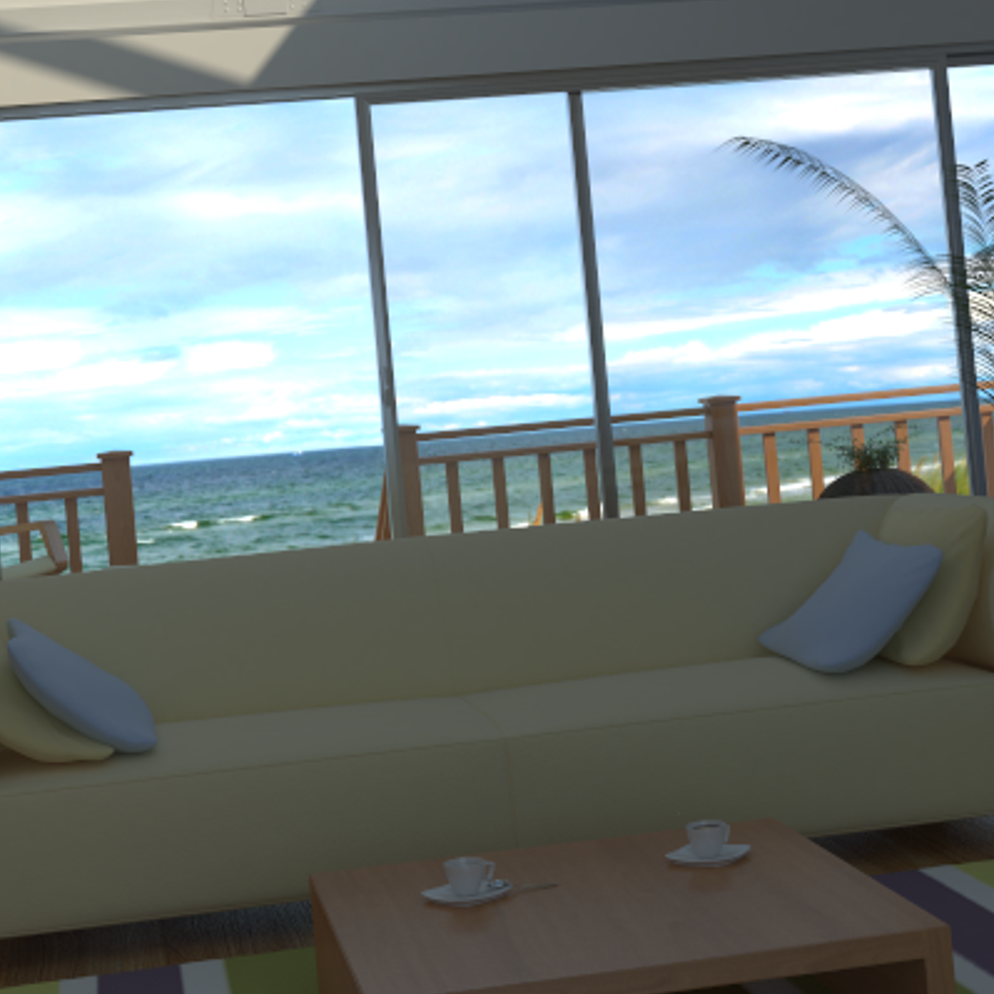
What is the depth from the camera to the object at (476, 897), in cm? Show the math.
Edge pixels: (426, 900), (514, 888)
Actual span parallel to the image plane ≈ 13.7 cm
Span in the image = √((514 − 426)² + (900 − 888)²) = 89 px
Focal length ≈ 2210 px
Depth = focal length × actual span ÷ span in the image = 2210 × 13.7 ÷ 89 = 340.2 cm
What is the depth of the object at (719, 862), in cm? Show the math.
Edge pixels: (665, 858), (750, 851)
Actual span parallel to the image plane ≈ 13.6 cm
Span in the image = √((750 − 665)² + (858 − 851)²) = 85 px
Depth = focal length × actual span ÷ span in the image = 2210 × 13.6 ÷ 85 = 353.6 cm
